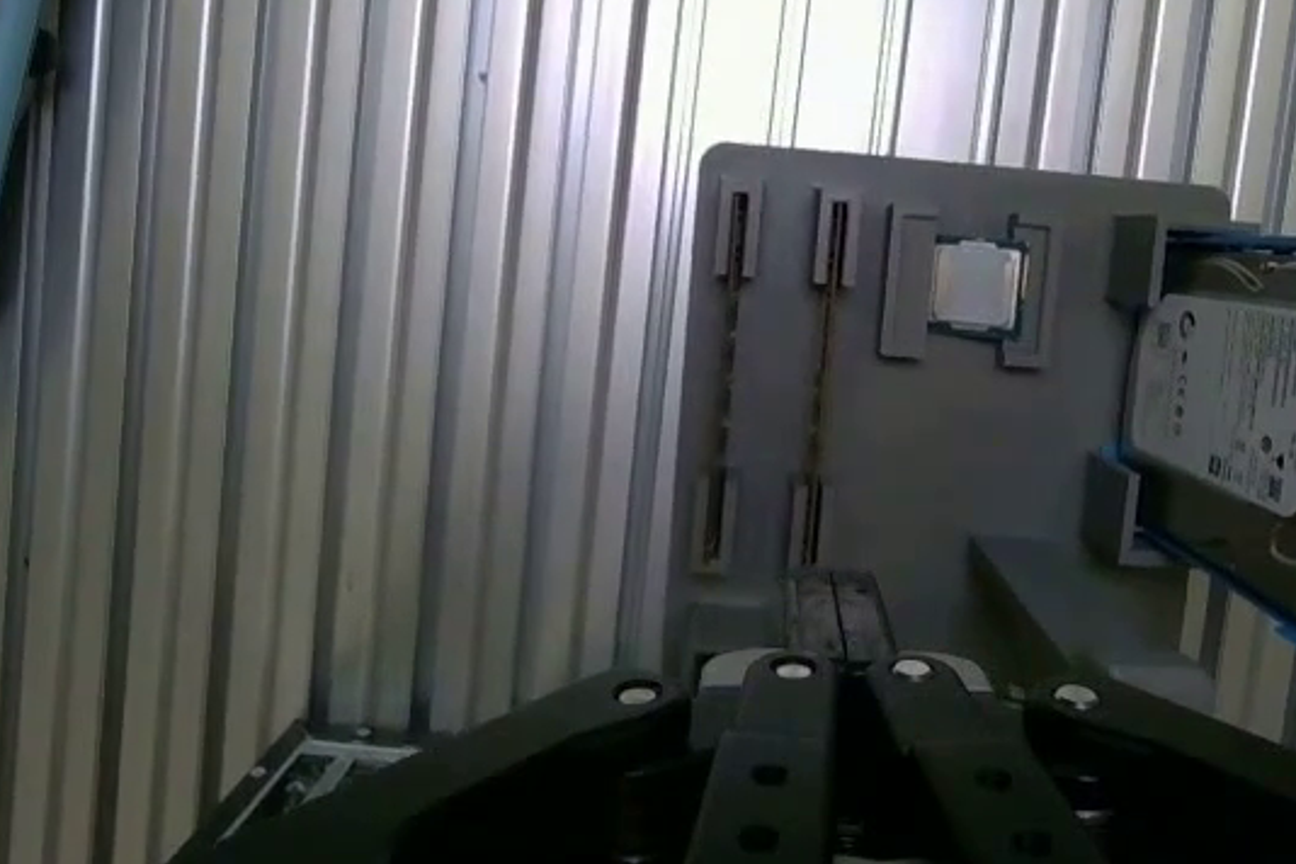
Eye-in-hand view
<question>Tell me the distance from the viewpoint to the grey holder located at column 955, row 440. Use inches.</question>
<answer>The grey holder located at column 955, row 440 sits about 14.6 in away.</answer>
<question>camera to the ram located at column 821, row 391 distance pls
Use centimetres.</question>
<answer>It's roughly 36.3 cm from the lens.</answer>
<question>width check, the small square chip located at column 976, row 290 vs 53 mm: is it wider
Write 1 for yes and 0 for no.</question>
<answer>0</answer>
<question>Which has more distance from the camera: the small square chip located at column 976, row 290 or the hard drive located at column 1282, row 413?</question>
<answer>The small square chip is the more distant one.</answer>
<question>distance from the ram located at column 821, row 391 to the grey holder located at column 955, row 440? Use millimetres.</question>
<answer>Somewhere around 56 mm.</answer>
